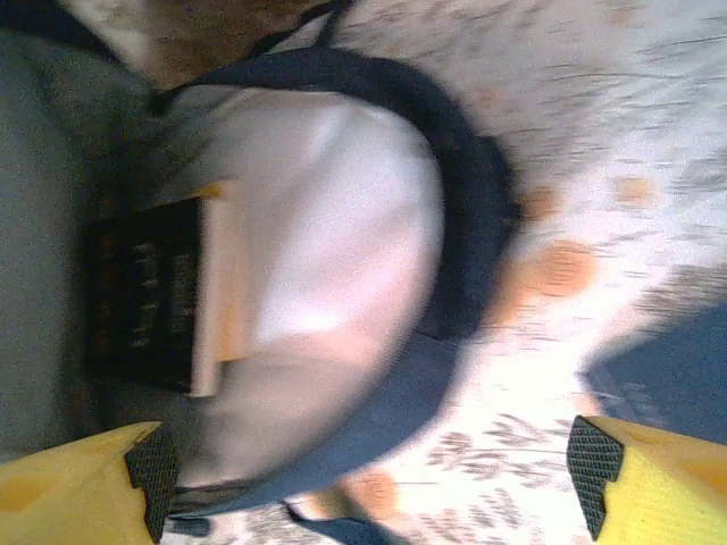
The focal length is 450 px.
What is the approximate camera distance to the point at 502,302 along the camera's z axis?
24.7 centimetres

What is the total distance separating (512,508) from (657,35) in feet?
0.82

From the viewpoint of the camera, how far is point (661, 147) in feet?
0.69

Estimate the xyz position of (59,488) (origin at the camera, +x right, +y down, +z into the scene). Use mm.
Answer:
(-46, 32, 66)

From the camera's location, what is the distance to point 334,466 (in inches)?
8.20

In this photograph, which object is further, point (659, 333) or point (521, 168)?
point (521, 168)

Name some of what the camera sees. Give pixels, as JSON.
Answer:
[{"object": "dark book", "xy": [149, 295]}]

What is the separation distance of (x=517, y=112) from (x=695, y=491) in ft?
0.79

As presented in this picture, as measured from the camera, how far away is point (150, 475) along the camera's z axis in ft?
0.27

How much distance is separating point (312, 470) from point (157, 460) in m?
0.14

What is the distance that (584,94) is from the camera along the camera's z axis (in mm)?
239

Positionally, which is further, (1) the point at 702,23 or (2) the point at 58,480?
(1) the point at 702,23

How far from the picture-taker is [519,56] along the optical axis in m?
0.27

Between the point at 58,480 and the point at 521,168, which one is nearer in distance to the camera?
the point at 58,480

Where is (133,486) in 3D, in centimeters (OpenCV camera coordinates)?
(-4.1, 3.8, 7.7)

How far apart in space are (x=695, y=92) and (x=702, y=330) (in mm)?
113

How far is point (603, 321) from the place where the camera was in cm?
21.4

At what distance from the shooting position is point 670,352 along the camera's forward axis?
18.7cm
